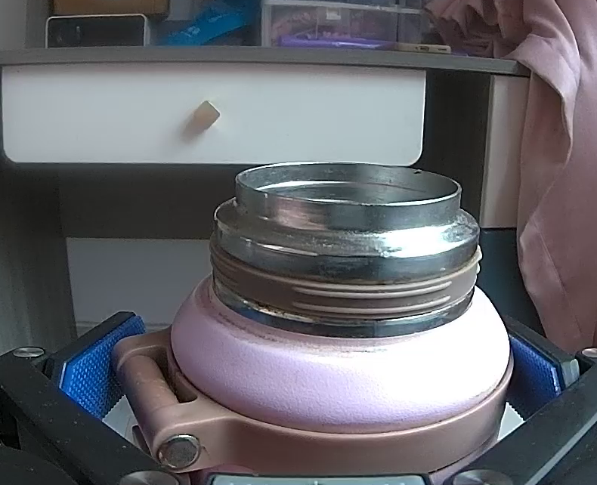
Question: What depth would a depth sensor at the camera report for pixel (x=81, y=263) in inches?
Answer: Close to 54.3 inches.

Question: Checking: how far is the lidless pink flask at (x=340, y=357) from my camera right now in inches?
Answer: It's 4.1 inches away.

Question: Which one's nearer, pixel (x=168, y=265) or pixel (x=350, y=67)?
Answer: Pixel (x=350, y=67), I think.

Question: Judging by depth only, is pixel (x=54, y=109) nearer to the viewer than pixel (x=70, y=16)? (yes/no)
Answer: yes

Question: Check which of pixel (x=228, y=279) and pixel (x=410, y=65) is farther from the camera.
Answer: Pixel (x=410, y=65) is further.

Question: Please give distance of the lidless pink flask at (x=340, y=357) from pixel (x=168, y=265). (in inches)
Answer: roughly 52.5 inches

